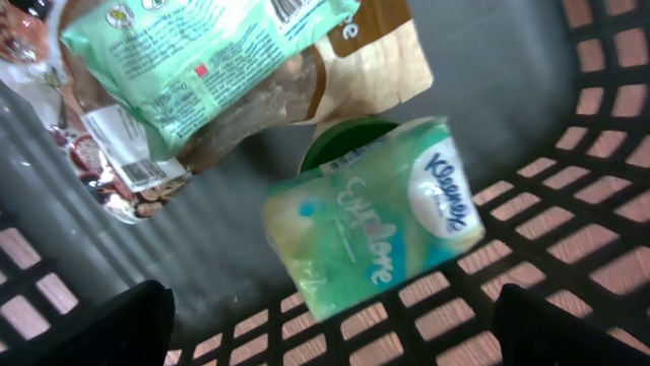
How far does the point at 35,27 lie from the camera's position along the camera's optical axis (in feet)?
0.547

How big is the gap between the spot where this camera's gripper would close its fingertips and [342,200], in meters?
0.036

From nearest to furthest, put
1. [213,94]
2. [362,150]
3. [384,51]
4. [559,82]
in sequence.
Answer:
1. [362,150]
2. [213,94]
3. [384,51]
4. [559,82]

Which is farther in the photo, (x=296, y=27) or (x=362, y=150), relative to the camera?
(x=296, y=27)

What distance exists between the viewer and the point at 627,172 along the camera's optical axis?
17.0cm

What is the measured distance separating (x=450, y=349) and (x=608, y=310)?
6.0 centimetres

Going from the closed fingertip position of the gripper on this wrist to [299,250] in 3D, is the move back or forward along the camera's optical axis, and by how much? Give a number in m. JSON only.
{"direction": "forward", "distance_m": 0.025}

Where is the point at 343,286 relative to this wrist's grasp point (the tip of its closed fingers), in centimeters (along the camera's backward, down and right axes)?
(-2.8, 0.4, 0.8)

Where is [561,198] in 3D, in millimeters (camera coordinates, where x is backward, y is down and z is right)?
(-181, 8, 130)

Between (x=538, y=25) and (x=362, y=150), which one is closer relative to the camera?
(x=362, y=150)

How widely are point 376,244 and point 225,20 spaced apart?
0.129m

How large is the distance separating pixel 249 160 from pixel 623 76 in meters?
0.230

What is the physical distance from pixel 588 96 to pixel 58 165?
1.126ft

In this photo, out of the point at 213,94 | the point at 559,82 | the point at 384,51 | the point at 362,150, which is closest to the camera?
the point at 362,150

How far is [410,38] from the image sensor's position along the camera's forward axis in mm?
207

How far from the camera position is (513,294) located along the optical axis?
0.277 ft

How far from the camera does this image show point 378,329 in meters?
0.166

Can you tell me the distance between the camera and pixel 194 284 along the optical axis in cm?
23.9

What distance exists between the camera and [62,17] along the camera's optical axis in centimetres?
16.4

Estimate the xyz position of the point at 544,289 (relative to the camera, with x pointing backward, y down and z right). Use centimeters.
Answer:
(-14.1, 4.6, 9.5)

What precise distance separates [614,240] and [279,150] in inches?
7.25

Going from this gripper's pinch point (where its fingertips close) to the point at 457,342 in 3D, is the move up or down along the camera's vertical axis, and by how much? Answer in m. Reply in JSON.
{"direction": "down", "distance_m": 0.034}

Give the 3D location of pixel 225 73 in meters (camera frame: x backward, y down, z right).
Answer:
(-0.161, -0.054, -0.049)

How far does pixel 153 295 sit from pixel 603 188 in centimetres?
21.2

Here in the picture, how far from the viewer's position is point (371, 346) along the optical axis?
0.160m

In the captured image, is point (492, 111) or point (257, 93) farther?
point (492, 111)

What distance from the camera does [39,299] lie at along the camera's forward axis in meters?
0.193
